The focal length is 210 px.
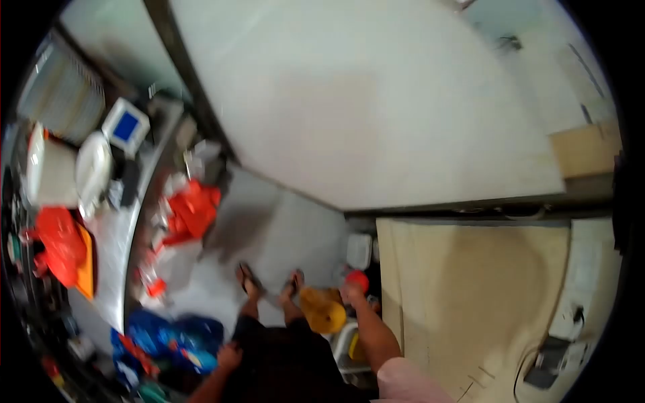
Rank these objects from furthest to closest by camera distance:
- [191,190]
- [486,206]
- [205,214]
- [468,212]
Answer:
1. [205,214]
2. [191,190]
3. [468,212]
4. [486,206]

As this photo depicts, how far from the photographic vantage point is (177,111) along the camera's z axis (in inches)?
18.22

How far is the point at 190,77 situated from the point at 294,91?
23.86 inches

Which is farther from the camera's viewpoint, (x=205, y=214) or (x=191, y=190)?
(x=205, y=214)

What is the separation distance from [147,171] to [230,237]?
34.31 inches

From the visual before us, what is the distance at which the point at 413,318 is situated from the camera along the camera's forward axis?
0.493 meters

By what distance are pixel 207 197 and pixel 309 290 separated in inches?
35.59

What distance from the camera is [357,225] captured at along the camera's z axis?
142.9cm

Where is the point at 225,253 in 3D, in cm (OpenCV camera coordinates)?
(-58.0, 33.0, 123.5)

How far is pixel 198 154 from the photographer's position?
25.58 inches

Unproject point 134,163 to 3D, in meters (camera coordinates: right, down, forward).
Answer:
(-0.514, -0.114, 0.415)

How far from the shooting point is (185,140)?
22.49 inches

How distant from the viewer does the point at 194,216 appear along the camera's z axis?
673 mm

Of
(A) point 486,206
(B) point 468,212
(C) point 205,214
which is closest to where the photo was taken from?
(A) point 486,206

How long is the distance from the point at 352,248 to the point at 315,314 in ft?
1.517

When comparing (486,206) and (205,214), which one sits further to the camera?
(205,214)

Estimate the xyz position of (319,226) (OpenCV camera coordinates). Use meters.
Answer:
(0.035, 0.158, 1.389)

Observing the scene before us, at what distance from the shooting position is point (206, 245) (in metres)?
1.186

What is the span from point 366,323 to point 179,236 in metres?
0.684

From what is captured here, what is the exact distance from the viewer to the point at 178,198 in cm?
60.6

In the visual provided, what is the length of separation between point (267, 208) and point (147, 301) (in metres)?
0.897

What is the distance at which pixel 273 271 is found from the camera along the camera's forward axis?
4.100 feet
